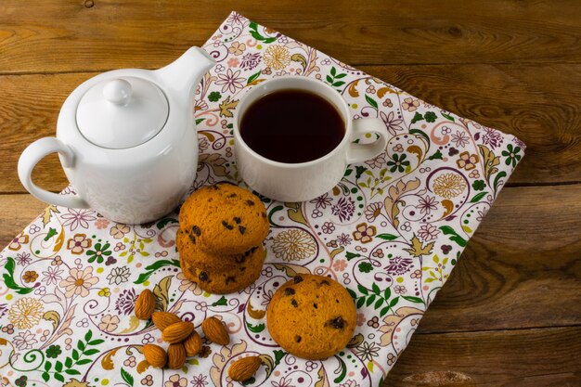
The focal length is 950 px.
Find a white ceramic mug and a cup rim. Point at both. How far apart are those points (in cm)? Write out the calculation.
White ceramic mug: at (314, 169), depth ≈ 66.7 cm
Cup rim: at (301, 87), depth ≈ 70.3 cm
Gap across the image ≈ 6.2 cm
Depth gap = 70.3 − 66.7 = 3.6 cm
Distance = √(gap across the image² + depth gap²) = √(6.2² + 3.6²) = 7.2 cm
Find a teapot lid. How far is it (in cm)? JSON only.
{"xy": [122, 112], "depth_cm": 61.4}
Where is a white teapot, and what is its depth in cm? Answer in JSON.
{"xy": [126, 142], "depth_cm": 61.8}
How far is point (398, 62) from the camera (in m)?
0.83
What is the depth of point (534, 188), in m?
0.76
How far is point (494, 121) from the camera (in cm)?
79.6
